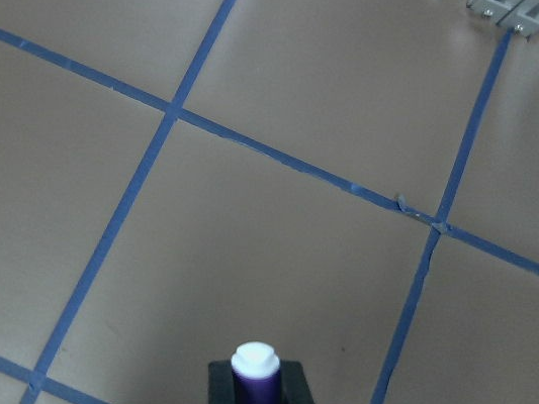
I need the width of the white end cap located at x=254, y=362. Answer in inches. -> 0.6
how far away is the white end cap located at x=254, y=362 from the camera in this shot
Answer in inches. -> 5.5
